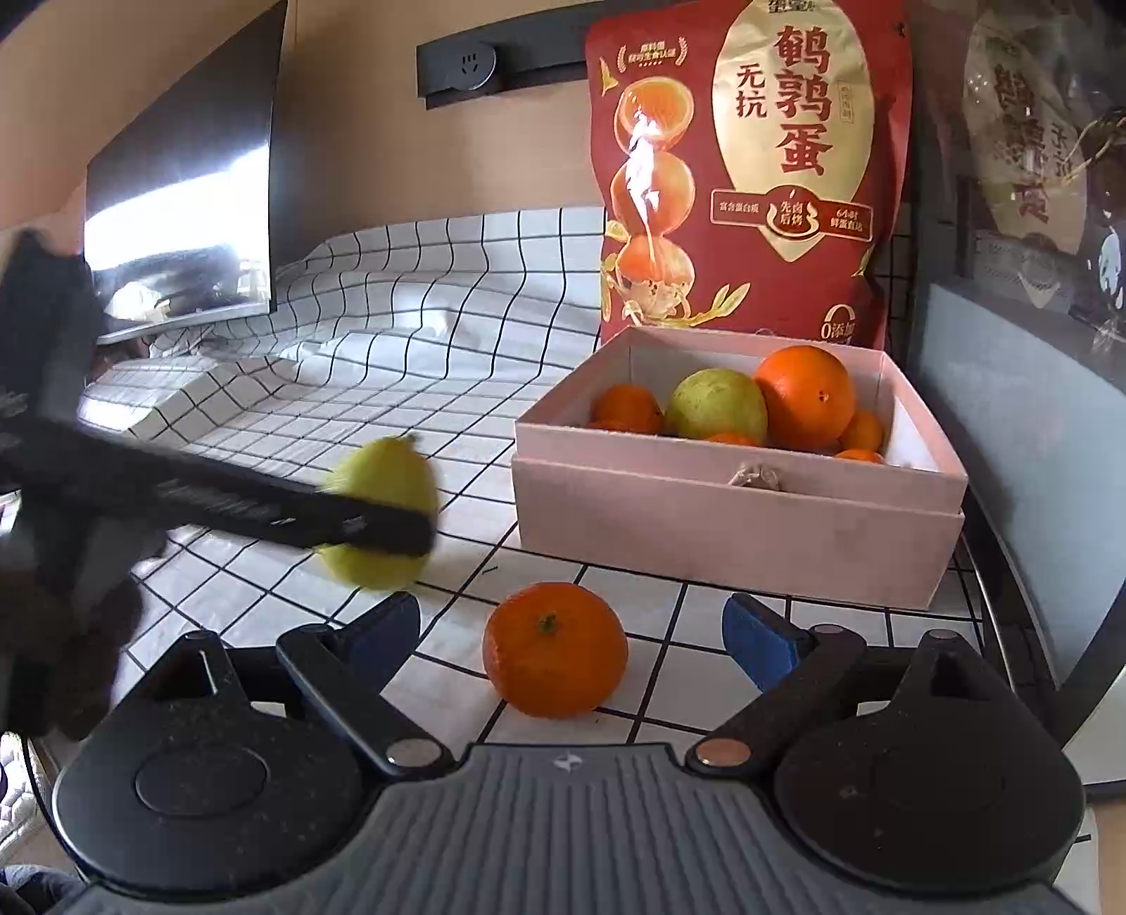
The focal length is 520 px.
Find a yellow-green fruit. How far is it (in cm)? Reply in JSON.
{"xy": [713, 402], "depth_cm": 28.4}
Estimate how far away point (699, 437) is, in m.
0.287
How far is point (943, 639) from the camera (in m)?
0.076
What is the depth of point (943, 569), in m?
0.175
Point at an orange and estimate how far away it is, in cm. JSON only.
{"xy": [553, 646], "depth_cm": 15.1}
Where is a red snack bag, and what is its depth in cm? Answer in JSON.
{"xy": [748, 131], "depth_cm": 29.7}
